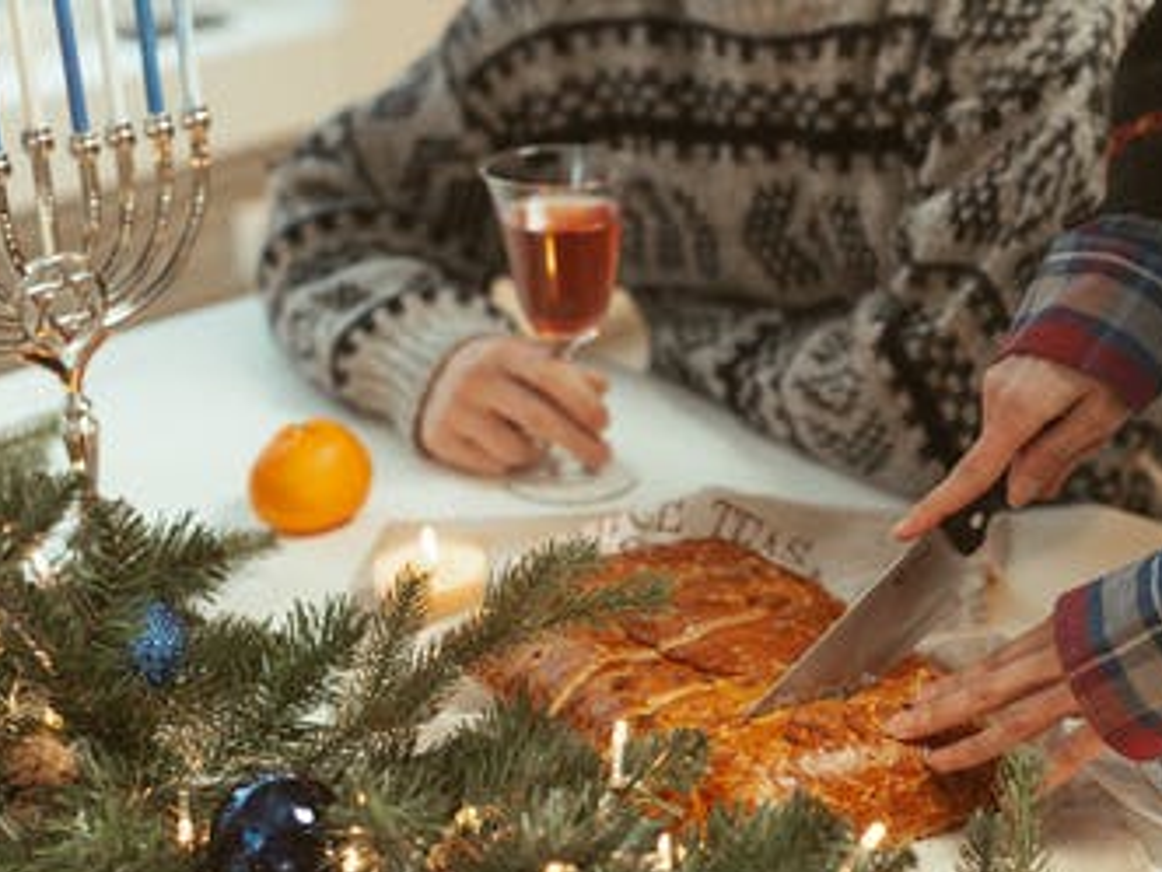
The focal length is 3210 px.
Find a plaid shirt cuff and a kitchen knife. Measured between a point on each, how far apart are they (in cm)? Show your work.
Plaid shirt cuff: at (1156, 649), depth ≈ 146.6 cm
Kitchen knife: at (890, 611), depth ≈ 162.4 cm
Gap in the image plane ≈ 12.1 cm
Depth gap = 162.4 - 146.6 = 15.8 cm
Total distance = sqrt(gap in the image plane^2 + depth gap^2) = sqrt(12.1^2 + 15.8^2) = 19.9 cm
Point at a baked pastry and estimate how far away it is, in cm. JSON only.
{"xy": [729, 677], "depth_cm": 160.6}
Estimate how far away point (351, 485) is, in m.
1.84
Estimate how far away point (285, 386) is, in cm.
205.0
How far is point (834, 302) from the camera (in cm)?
207.2
